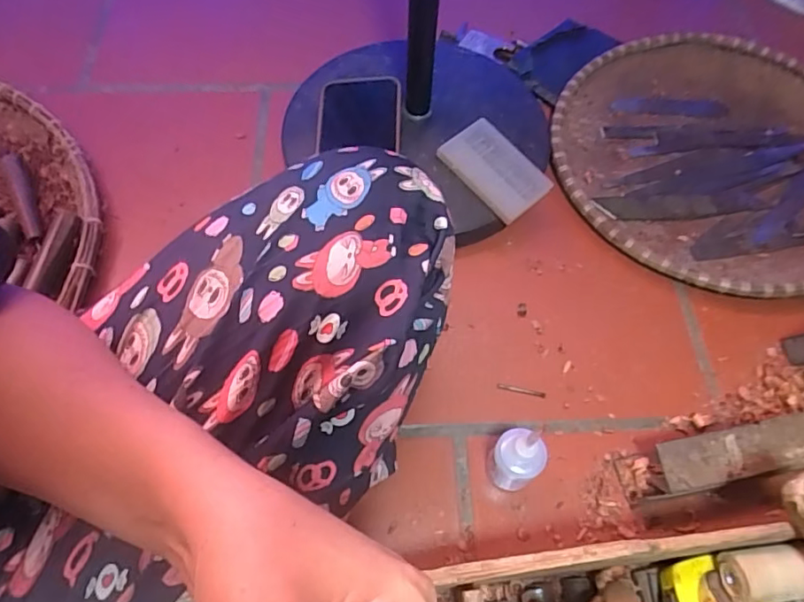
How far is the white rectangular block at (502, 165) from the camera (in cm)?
52.4
